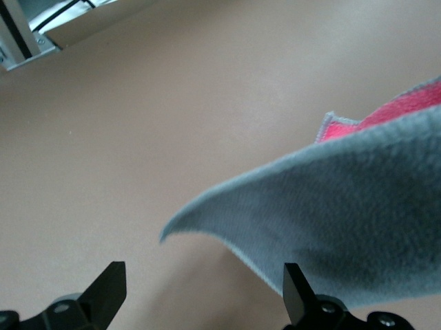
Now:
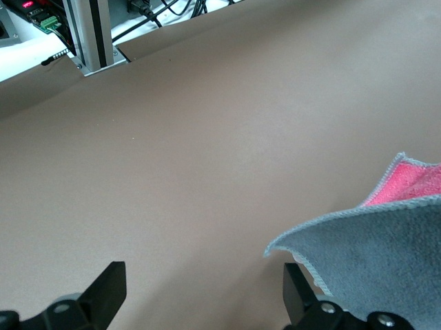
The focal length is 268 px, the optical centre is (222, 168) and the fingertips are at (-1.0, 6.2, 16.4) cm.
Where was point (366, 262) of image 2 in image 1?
[280, 237]
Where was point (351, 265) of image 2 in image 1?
[269, 242]
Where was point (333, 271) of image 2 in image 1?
[257, 251]
